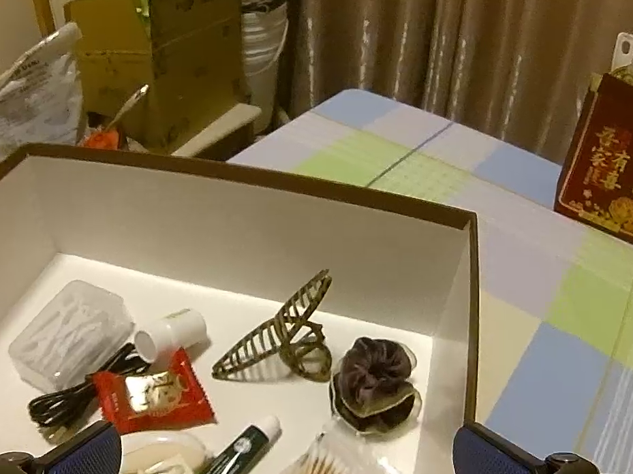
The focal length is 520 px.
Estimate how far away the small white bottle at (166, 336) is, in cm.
37.0
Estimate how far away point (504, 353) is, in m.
0.37
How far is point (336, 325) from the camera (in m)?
0.39
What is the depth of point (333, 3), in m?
1.47
